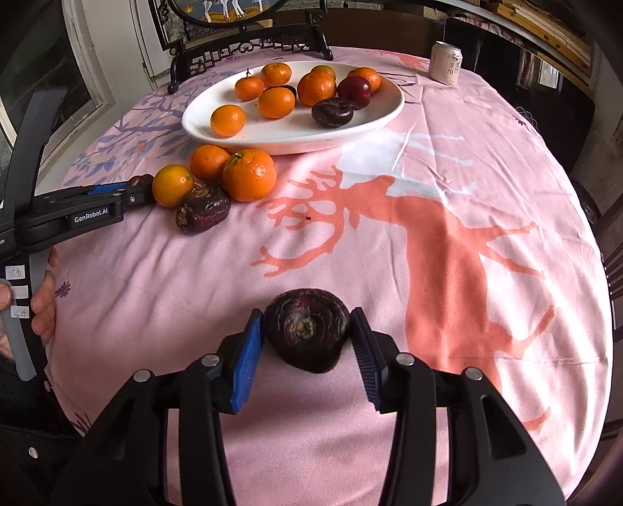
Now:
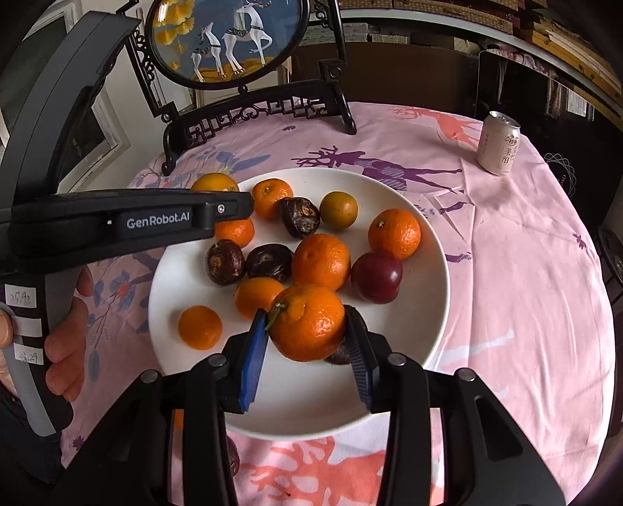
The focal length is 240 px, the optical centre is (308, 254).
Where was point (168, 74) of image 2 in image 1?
[182, 16]
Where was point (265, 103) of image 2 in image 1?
[259, 40]
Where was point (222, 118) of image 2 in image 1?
[222, 51]
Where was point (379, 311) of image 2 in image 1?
[358, 114]
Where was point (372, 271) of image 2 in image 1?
[351, 83]
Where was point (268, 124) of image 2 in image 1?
[260, 56]
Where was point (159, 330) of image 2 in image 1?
[191, 129]
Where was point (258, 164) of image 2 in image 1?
hidden
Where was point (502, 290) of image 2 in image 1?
[448, 120]
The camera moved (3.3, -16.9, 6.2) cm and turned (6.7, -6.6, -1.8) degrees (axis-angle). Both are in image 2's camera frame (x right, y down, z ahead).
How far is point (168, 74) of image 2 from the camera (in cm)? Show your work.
In image 1: (182, 16)
Lens distortion: too large to triangulate
Depth by eye: about 29.8 cm
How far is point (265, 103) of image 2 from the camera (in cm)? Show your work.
In image 1: (259, 40)
Lens distortion: too large to triangulate
Depth by eye: about 39.8 cm
